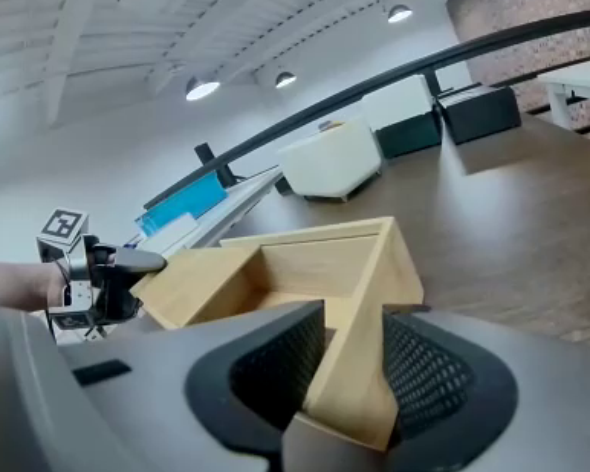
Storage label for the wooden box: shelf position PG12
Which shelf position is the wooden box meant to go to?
PG12
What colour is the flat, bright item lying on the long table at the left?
Bright blue
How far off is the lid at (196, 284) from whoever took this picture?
25.5 cm.
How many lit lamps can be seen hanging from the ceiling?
Three
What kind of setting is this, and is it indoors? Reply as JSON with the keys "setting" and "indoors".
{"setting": "large open room with tables and seating", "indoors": true}
